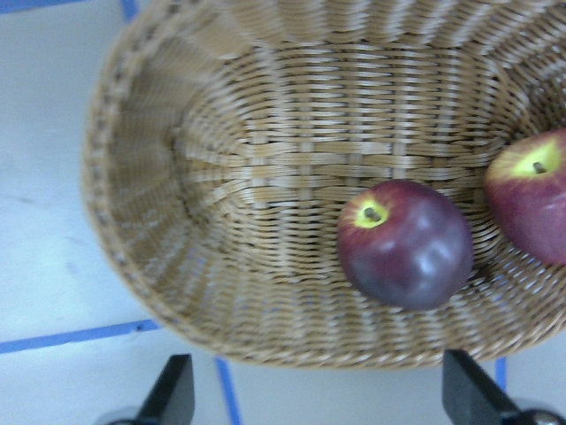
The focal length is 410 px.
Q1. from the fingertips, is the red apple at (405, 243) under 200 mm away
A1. Yes.

